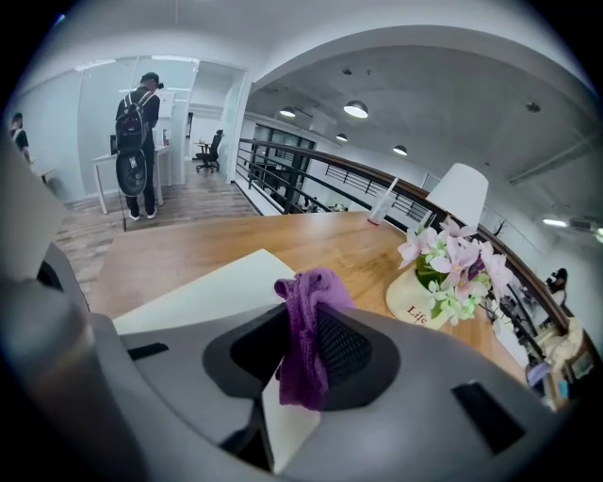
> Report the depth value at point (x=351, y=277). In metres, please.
0.28 m.
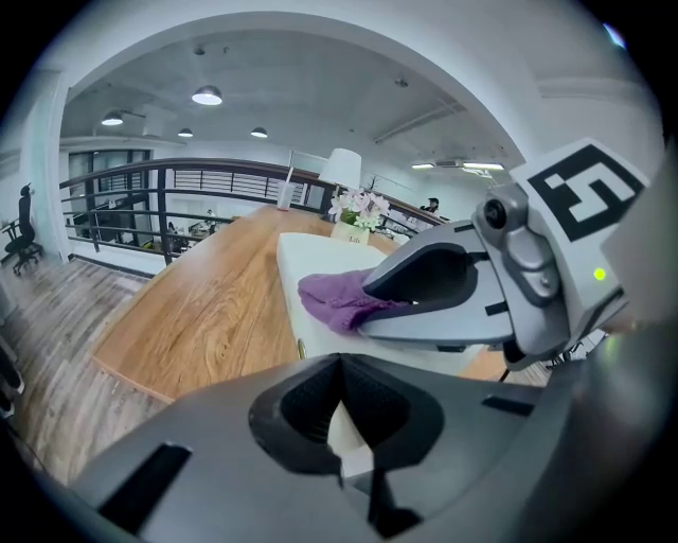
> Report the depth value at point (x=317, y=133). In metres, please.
3.91 m.
